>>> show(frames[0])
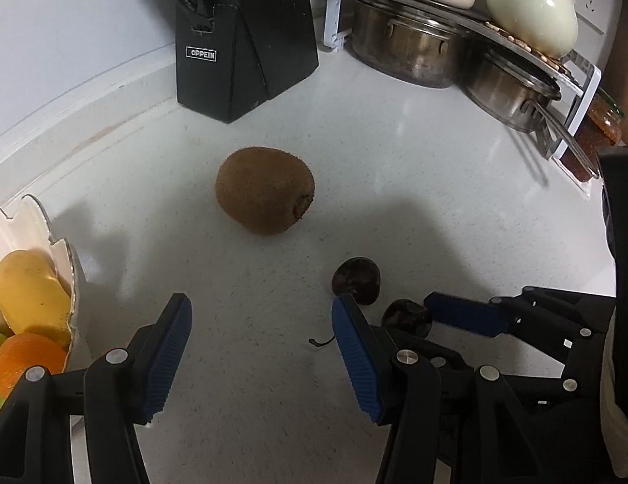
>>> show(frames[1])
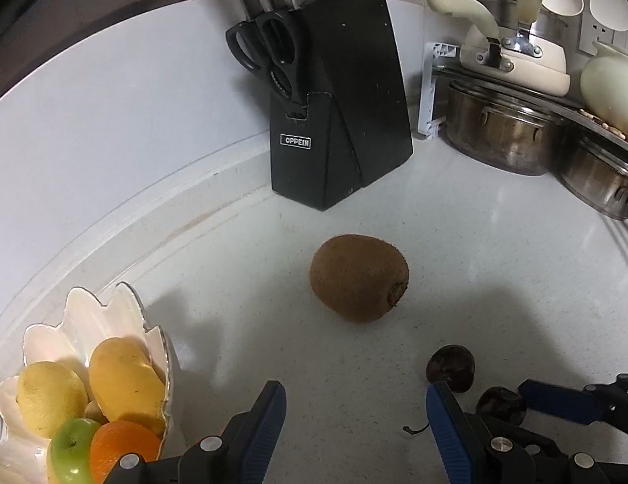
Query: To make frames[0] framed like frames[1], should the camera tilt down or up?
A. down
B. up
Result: B
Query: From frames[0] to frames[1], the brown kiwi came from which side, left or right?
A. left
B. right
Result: A
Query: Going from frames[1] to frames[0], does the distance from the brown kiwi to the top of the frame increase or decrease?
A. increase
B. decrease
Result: B
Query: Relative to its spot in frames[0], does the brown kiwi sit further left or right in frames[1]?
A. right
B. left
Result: A
